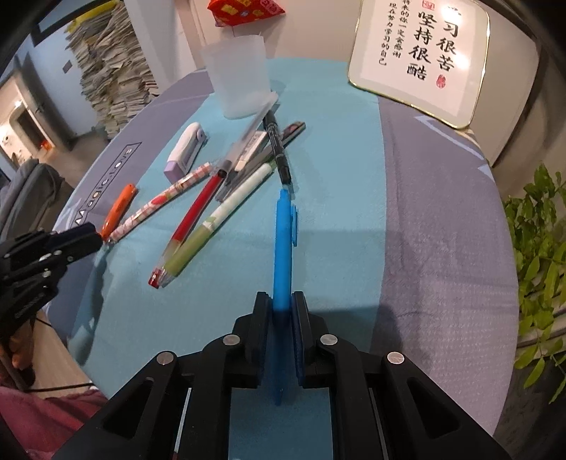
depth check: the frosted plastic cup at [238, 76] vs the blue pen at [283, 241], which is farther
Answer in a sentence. The frosted plastic cup is more distant.
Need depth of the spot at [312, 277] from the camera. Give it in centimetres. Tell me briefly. 13.5 centimeters.
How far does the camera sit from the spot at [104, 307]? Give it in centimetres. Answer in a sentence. The depth is 13.5 centimeters.
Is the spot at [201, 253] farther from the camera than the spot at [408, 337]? Yep.
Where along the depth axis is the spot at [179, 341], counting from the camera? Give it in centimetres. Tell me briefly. Maybe 12.1 centimeters.
